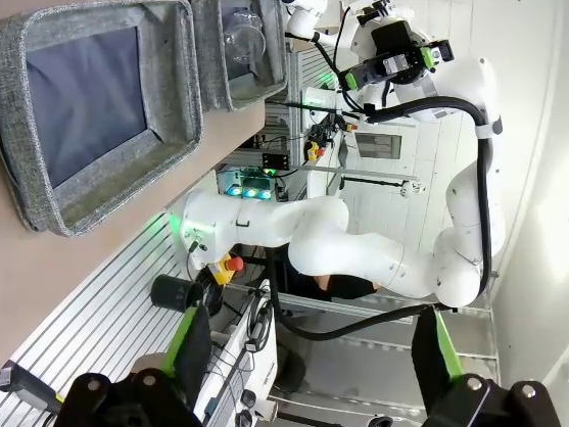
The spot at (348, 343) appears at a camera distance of 132.9 in.
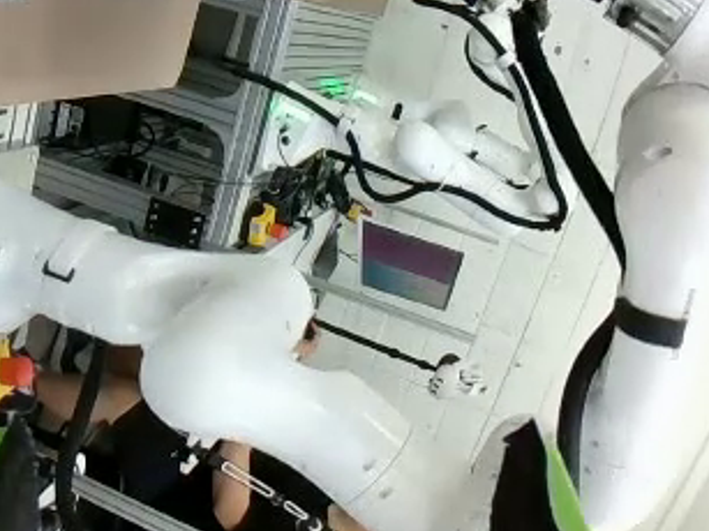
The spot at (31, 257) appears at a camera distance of 31.2 in.
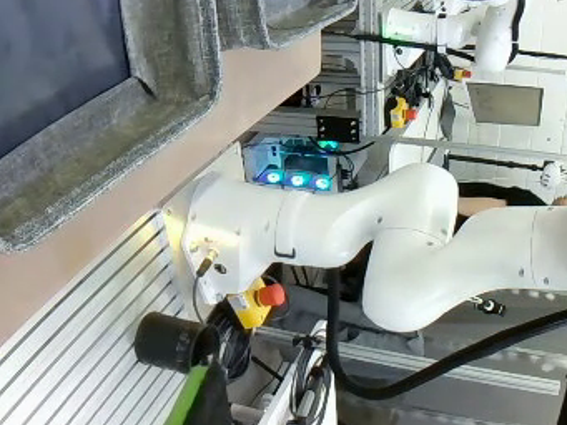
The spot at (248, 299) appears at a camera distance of 40.9 in.
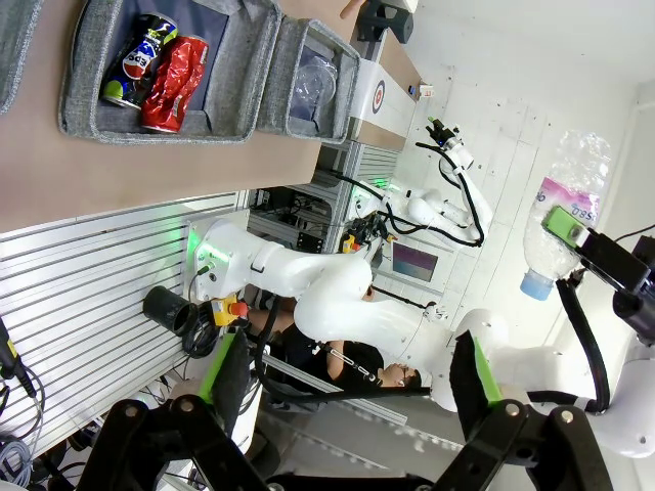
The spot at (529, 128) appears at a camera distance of 110.3 in.
